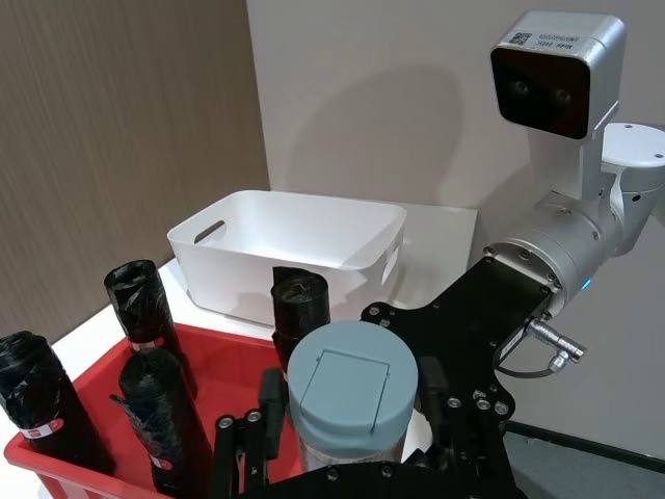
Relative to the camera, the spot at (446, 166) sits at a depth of 83.6 cm.
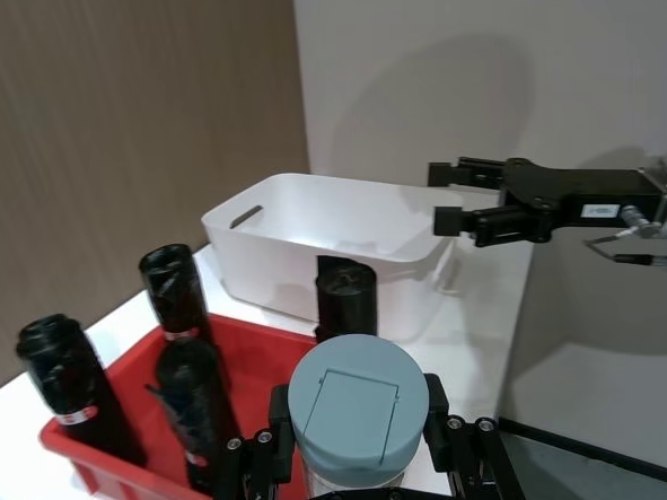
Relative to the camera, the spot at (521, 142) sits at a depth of 78.2 cm.
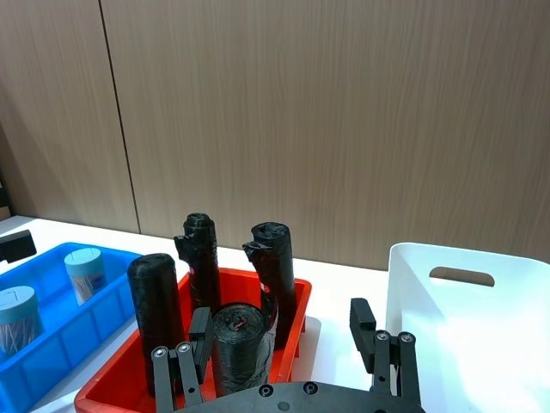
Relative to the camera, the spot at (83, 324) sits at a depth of 41.2 cm.
